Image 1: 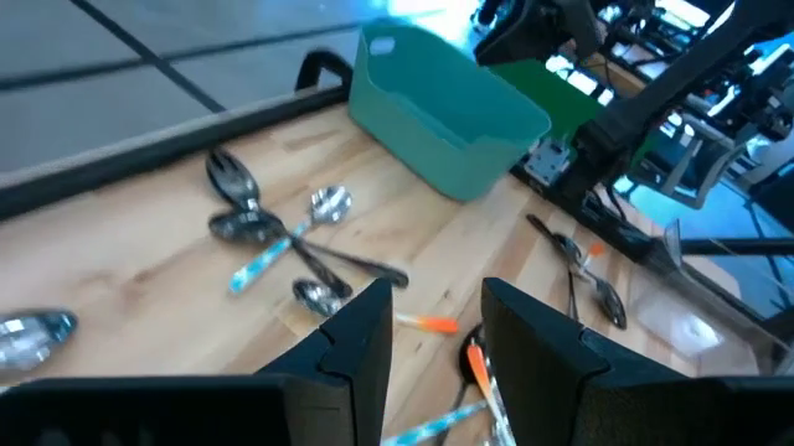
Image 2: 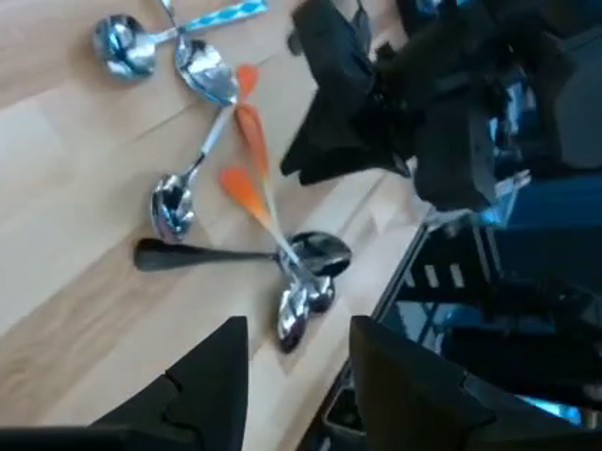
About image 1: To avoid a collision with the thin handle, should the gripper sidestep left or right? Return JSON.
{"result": "right"}
